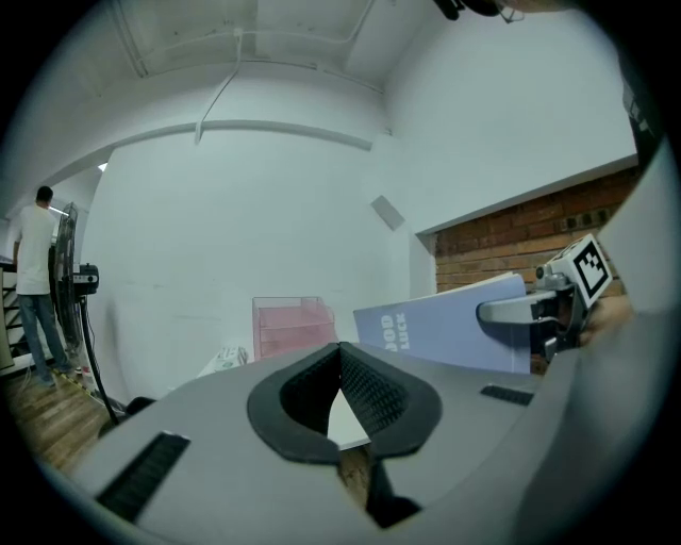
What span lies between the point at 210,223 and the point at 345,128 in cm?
106.9

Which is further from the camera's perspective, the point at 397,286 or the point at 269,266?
the point at 397,286

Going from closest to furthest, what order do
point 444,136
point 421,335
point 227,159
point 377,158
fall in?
point 421,335
point 444,136
point 227,159
point 377,158

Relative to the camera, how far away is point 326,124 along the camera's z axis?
87.7cm

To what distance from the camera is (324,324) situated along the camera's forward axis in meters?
0.498

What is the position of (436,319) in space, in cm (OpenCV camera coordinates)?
(13.4, 7.0, 19.6)

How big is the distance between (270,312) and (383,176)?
97.7cm

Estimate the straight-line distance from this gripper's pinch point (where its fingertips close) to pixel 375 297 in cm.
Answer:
87.2

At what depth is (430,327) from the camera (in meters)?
0.200

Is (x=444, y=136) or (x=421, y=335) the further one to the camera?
(x=444, y=136)

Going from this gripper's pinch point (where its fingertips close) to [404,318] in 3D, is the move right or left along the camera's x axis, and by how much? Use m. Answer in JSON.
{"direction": "right", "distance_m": 0.088}

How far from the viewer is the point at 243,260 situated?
0.744 metres

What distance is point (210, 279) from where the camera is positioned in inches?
26.90

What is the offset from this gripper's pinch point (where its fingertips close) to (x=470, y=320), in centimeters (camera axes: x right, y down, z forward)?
(16.4, 1.5, 6.1)

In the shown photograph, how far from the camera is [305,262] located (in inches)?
33.16

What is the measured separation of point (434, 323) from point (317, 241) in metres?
0.755

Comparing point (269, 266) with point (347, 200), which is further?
point (347, 200)

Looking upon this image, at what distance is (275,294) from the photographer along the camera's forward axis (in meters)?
0.781

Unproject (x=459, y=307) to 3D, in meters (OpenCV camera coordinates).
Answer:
(0.158, 0.050, 0.181)

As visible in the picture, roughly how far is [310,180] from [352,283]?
66.6cm

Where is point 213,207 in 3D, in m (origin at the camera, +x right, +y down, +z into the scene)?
(-0.680, -0.336, 0.703)

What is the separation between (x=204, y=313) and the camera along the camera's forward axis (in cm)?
66.1

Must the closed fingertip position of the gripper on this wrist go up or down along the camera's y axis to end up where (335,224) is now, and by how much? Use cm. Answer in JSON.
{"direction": "up", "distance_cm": 31.6}

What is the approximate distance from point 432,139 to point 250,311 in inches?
53.91

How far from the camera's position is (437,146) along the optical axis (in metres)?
0.668

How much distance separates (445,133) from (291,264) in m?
1.092

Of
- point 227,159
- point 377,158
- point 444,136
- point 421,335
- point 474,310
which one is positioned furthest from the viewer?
point 377,158
